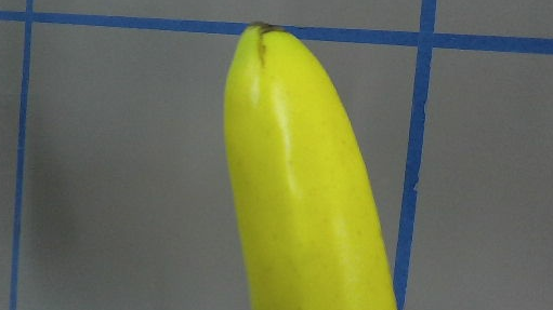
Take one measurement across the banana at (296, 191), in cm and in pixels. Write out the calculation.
Actual span ≈ 4.1 cm
Opposite edges: (234, 202), (368, 180)
Span in the image = √((368 − 234)² + (202 − 180)²) = 136 px
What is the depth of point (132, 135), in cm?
45.9
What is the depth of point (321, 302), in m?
0.133
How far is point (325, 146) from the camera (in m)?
0.145
